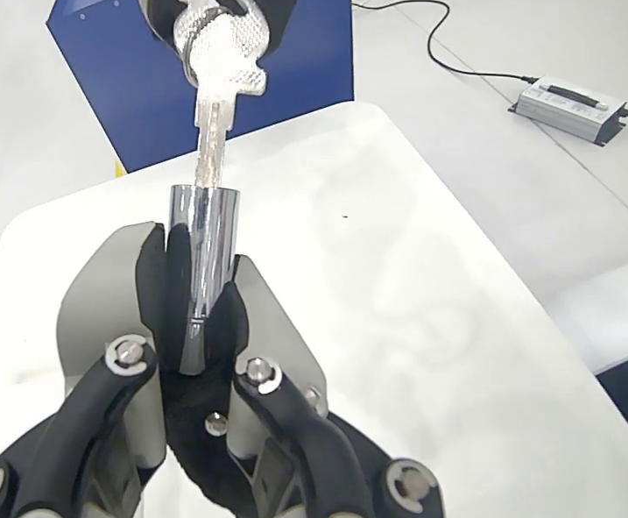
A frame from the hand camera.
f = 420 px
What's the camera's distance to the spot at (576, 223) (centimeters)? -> 125.8 centimeters or so.
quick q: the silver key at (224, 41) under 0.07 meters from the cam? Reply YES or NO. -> NO
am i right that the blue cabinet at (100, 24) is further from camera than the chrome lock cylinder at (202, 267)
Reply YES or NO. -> YES
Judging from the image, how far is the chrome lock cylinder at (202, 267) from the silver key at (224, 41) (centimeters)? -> They're about 6.9 centimeters apart.
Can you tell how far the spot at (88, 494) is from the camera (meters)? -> That's 0.062 meters.
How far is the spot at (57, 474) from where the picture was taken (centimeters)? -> It's roughly 6.0 centimeters from the lens.
